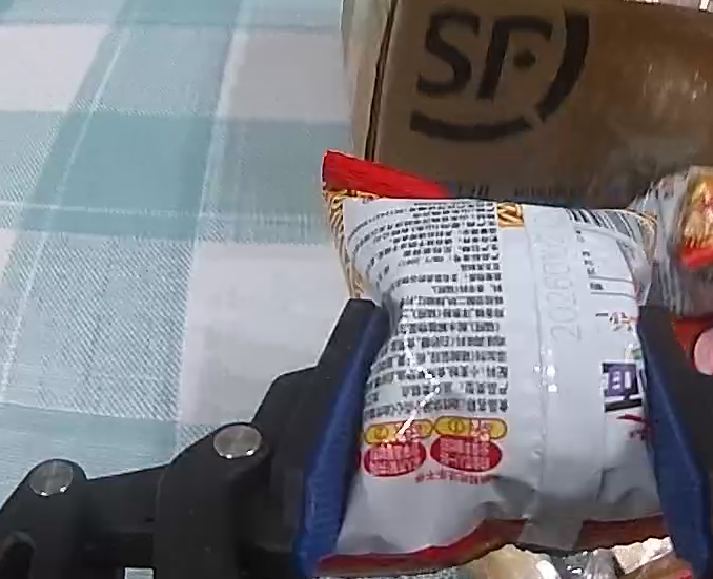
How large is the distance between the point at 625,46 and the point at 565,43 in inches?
0.99

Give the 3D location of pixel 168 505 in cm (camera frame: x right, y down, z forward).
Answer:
(-2.4, 2.7, 7.5)

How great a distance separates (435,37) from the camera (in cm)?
22.0

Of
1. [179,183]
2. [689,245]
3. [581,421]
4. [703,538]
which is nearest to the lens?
[703,538]

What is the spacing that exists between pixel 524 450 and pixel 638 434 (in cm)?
2.0

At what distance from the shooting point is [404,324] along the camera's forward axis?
11.7 centimetres

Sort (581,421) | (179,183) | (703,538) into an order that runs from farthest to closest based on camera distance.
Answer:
(179,183), (581,421), (703,538)

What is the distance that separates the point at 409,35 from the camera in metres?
0.220

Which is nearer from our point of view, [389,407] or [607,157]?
[389,407]

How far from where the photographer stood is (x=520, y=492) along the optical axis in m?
0.102

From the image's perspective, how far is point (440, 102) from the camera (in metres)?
0.242

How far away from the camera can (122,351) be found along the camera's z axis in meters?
0.271

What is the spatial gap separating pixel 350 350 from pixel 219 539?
0.151 ft

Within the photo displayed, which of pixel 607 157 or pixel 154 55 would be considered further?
pixel 154 55

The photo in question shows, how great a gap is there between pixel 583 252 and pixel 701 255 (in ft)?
0.406

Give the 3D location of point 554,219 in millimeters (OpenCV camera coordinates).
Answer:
(42, -15, 131)

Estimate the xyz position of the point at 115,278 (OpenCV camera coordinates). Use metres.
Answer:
(-0.116, 0.000, 0.294)

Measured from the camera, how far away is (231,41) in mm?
423

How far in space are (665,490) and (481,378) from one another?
1.39 inches

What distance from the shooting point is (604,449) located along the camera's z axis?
4.00 inches

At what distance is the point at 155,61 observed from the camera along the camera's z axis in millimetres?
404

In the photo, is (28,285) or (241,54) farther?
(241,54)

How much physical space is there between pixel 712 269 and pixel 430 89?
13.0cm
